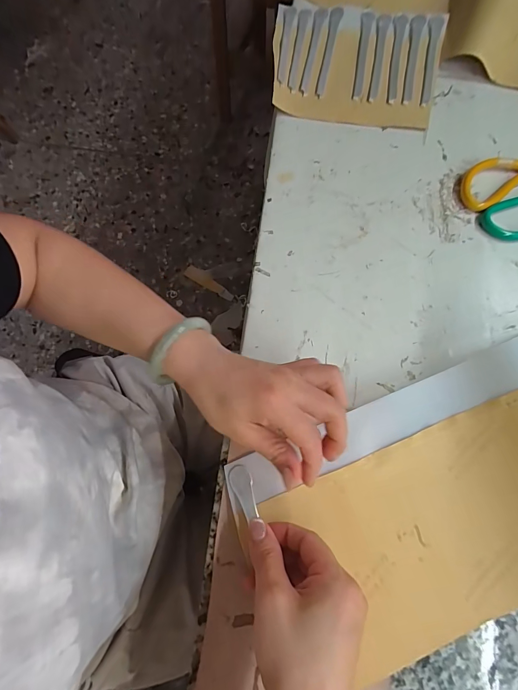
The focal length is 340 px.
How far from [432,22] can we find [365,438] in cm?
57.1

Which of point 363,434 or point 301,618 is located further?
point 363,434

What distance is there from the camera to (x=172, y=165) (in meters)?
1.298

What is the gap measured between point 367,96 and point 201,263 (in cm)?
81.0

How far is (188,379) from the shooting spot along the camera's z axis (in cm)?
27.3

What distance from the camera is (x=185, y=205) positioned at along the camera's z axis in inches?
48.59

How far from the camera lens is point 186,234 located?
1209 mm

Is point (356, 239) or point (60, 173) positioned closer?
point (356, 239)

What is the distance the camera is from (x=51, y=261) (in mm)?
291

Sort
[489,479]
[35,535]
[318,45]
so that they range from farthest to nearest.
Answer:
[318,45] → [489,479] → [35,535]

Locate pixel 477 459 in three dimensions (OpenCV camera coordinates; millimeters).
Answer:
(187, 99, 296)

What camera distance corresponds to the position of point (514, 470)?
0.285 metres

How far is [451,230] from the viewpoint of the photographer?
396 mm

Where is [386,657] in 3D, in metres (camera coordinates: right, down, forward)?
(0.098, 0.239, 0.263)

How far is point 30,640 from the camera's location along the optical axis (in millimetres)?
169

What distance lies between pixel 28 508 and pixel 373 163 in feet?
1.551

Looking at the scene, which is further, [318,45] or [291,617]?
[318,45]

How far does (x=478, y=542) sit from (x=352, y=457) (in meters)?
0.120

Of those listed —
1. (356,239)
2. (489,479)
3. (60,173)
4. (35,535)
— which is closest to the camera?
(35,535)

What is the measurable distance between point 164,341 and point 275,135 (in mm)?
316

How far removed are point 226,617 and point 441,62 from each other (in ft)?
2.242

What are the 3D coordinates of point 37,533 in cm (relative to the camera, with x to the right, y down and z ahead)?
(-11.8, 10.0, 18.3)

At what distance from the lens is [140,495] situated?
1.106 ft
